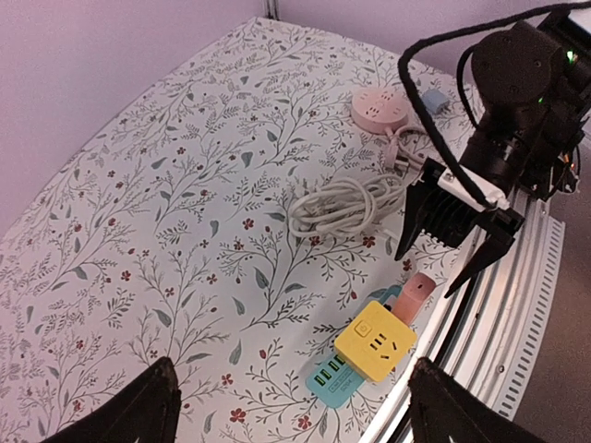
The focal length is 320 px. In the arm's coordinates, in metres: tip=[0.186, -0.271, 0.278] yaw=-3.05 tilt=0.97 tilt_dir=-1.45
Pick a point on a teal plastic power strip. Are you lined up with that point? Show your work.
Teal plastic power strip: at (333, 382)
Where the gripper would land, going straight down: (302, 383)
Error right in the picture ≈ 0.034 m
Error up in the picture ≈ 0.001 m
Picture right, in the arm's axes = (cos(yaw), sin(yaw)) = (cos(-3.05), sin(-3.05)) = (-0.996, -0.091)
Picture up, in the arm's axes = (-sin(yaw), cos(yaw)) = (0.091, -0.996)
Move = error right × picture right + error up × picture up = 0.034 × (-0.996, -0.091) + 0.001 × (0.091, -0.996) = (-0.034, -0.004) m
Target = tip + move = (0.186, -0.271) + (-0.034, -0.004) = (0.152, -0.275) m
Distance to move = √((-0.034)² + (-0.004)²) = 0.034 m
Lined up (within 0.02 m)? 0.034 ≥ 0.02, so no
